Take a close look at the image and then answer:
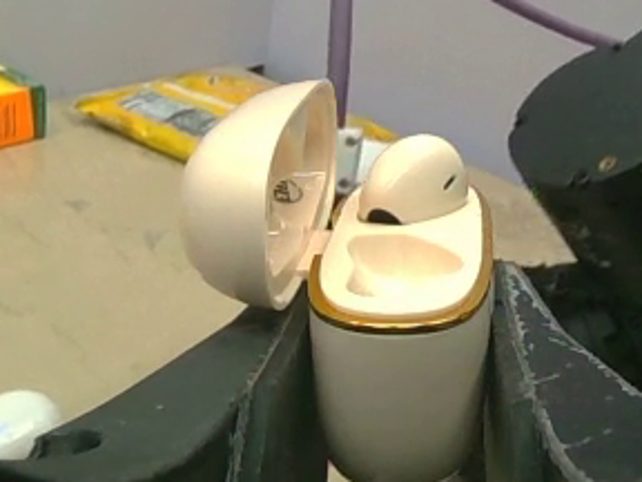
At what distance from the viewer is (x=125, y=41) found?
0.879 metres

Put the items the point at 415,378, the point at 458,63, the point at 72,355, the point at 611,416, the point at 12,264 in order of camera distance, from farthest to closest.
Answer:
1. the point at 458,63
2. the point at 12,264
3. the point at 72,355
4. the point at 415,378
5. the point at 611,416

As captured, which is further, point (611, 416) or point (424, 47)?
point (424, 47)

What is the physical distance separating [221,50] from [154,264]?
435 mm

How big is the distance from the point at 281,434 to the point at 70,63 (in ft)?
2.635

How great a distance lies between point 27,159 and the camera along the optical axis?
725 mm

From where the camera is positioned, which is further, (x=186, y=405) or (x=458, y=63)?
(x=458, y=63)

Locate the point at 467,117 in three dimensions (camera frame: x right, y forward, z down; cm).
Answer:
(15.0, 87.9, -12.7)

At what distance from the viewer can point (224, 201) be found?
0.103 meters

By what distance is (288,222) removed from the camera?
0.390 feet

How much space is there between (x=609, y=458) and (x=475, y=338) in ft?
0.115

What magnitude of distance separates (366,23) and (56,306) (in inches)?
19.85

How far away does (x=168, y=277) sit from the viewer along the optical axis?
1.978 feet

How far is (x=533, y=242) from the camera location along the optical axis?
716 mm

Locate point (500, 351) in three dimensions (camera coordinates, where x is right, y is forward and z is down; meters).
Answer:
(0.021, 0.102, 0.013)

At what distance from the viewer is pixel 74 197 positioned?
68.3cm

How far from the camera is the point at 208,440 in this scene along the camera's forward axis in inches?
3.04

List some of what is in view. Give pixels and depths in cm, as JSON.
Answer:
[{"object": "white case", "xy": [395, 416], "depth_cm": 10.5}]
